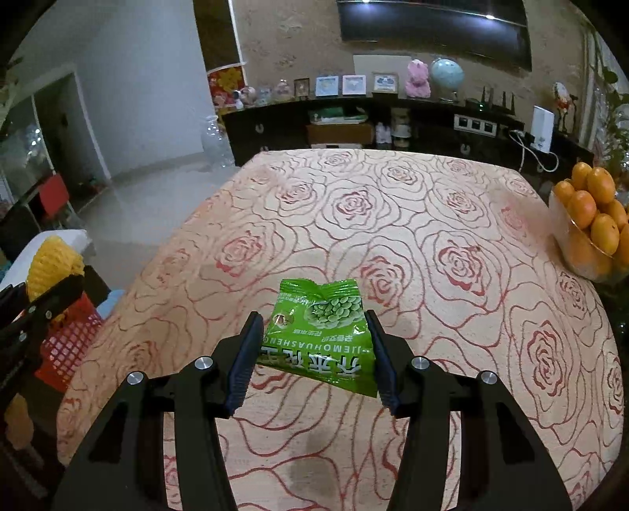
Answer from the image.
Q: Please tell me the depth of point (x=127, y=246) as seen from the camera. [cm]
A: about 113.3 centimetres
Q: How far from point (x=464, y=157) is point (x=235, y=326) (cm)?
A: about 123.8 centimetres
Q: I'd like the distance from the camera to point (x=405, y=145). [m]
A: about 1.241 metres
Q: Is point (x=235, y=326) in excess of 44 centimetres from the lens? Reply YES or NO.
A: NO
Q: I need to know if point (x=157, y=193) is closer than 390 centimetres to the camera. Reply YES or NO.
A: YES
